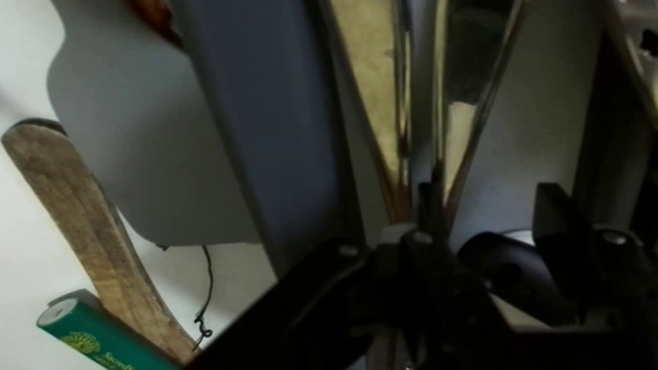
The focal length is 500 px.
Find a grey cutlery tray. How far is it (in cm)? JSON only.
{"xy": [241, 64], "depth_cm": 11.5}
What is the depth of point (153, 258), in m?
0.220
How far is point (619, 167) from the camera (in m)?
0.173
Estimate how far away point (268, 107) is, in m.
0.128
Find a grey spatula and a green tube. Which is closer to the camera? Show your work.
Grey spatula: at (138, 132), depth ~ 16.0 cm
Green tube: at (104, 341), depth ~ 23.4 cm
Compare the depths: 16.0 < 23.4
Answer: grey spatula
